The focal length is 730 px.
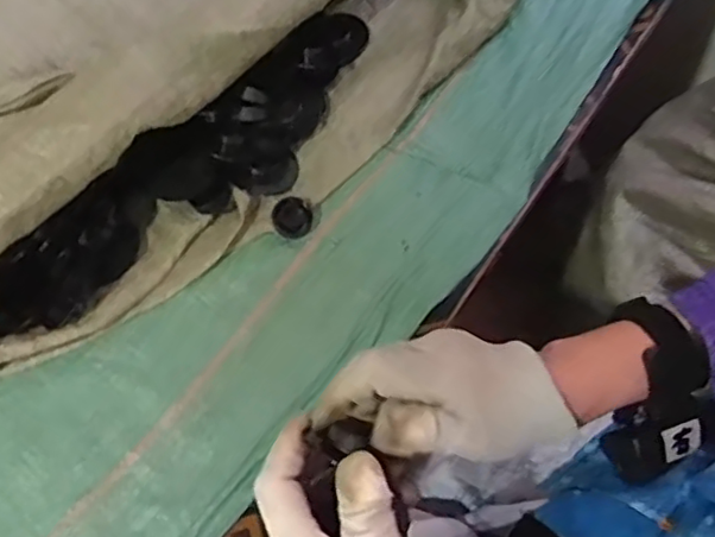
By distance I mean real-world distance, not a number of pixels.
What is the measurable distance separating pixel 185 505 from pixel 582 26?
437 millimetres

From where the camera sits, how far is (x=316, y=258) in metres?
0.501

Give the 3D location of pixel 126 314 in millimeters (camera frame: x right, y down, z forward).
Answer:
(-155, 31, 489)

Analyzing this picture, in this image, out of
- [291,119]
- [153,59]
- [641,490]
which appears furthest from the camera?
[291,119]

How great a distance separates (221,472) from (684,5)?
2.245ft

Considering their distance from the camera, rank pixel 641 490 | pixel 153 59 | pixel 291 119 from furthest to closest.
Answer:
pixel 291 119 > pixel 153 59 > pixel 641 490

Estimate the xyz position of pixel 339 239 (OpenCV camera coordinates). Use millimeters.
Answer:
(-13, -20, 505)

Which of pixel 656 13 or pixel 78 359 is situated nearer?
pixel 78 359

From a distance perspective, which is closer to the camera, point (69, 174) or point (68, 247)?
point (69, 174)

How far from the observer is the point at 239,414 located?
17.98 inches

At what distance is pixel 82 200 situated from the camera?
50.9cm

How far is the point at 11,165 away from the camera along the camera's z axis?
42.2 cm

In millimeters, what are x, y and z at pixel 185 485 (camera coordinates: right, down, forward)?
(-104, 131, 441)

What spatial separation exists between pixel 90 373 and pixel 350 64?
0.976ft

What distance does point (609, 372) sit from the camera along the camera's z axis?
39.6 centimetres

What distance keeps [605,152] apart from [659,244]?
396mm

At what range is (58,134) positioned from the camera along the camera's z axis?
0.427 m

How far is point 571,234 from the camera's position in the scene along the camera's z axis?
2.895 ft

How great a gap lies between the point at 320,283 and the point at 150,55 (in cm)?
18.1

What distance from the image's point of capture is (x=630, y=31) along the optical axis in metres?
0.550

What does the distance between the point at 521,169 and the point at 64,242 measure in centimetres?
32.1

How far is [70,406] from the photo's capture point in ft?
1.542

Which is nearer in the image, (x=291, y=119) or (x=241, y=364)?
(x=241, y=364)
